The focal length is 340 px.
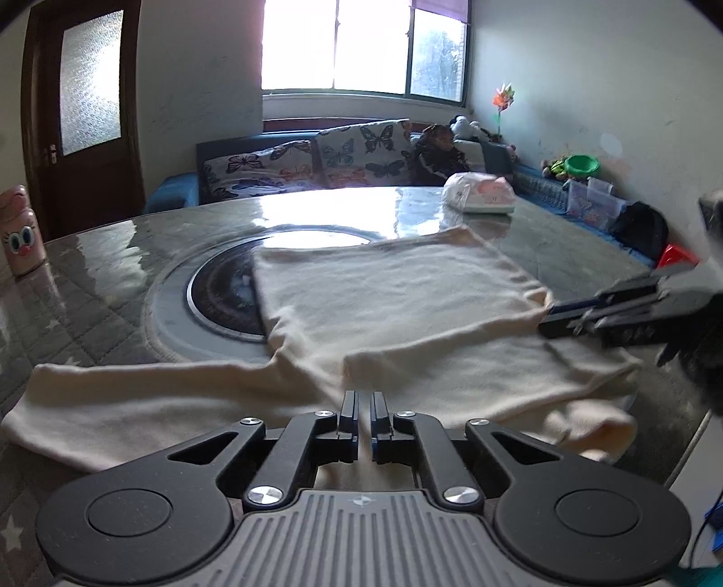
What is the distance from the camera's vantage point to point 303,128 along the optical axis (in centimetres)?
211.6

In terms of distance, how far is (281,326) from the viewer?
249 millimetres

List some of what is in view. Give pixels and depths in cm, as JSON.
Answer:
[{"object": "sofa", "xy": [316, 163], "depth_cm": 178.4}, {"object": "dark round inset", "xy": [222, 294], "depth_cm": 31.2}]

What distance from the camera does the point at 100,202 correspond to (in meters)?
1.609

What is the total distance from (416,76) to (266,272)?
319.9 centimetres

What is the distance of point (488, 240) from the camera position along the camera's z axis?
0.460 m

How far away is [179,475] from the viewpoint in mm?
60

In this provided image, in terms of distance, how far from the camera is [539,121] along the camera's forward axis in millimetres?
2108

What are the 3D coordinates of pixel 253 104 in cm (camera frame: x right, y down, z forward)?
(-66.6, -129.6, 165.7)

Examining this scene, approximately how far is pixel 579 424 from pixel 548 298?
166 millimetres

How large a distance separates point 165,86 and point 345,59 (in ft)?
5.268

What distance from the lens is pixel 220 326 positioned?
271 mm

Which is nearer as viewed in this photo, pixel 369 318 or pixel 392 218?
pixel 369 318

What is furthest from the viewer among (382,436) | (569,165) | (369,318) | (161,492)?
(569,165)

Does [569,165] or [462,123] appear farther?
[462,123]

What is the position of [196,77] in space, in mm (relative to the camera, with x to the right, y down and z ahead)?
(-973, -1403, 1401)

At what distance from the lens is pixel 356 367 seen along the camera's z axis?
0.676 ft

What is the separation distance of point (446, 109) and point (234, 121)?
6.739 ft
